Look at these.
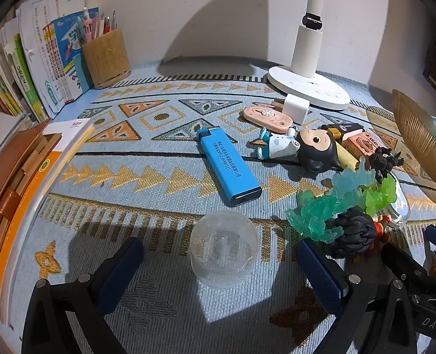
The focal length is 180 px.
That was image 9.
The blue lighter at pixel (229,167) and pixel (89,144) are eighteen centimetres apart.
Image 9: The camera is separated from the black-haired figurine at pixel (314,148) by thirteen centimetres.
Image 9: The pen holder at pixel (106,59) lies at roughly twenty-six centimetres from the camera.
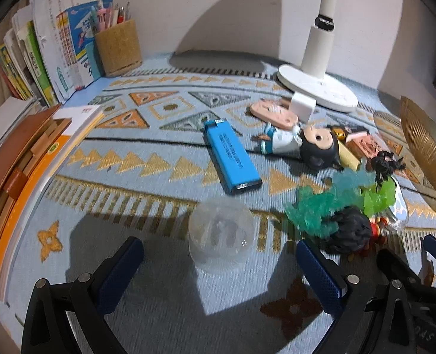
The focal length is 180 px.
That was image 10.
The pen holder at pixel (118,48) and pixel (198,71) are nineteen centimetres apart.
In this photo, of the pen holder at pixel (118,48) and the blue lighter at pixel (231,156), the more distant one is the pen holder.
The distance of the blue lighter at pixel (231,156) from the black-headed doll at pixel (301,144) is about six centimetres.
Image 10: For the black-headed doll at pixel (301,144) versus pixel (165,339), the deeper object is the black-headed doll at pixel (301,144).
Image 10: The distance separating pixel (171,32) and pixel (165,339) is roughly fifty centimetres.
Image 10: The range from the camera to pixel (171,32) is thirty-one centimetres.
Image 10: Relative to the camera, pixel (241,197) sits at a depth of thirteen centimetres.
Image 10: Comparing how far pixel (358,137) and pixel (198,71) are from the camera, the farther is pixel (198,71).
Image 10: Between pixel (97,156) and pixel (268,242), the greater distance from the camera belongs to pixel (97,156).
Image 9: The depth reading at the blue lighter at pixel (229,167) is fourteen centimetres.
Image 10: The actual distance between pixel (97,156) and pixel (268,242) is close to eighteen centimetres.
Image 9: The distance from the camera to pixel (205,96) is twenty-four centimetres.
